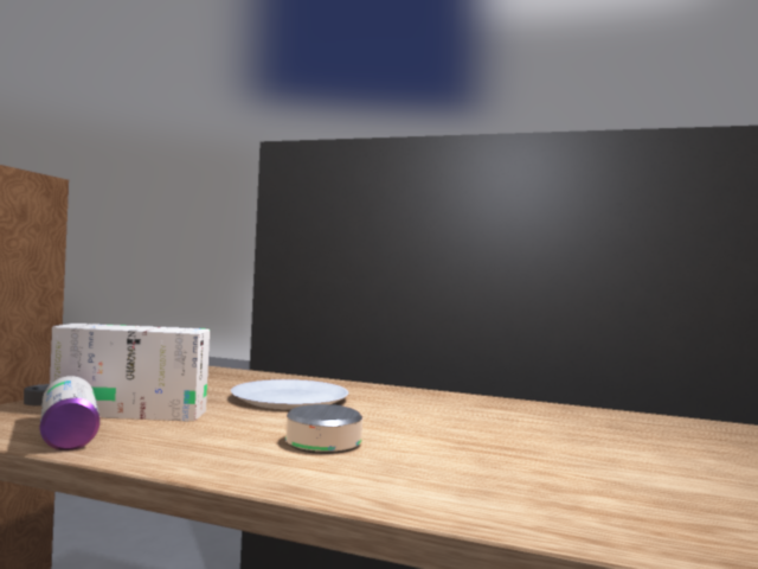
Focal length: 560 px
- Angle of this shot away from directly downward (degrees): 90
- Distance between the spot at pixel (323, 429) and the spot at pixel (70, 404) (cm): 25.3
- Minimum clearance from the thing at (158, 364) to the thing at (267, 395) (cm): 5.1
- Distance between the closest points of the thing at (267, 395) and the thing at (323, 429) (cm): 9.6
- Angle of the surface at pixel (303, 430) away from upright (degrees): 0
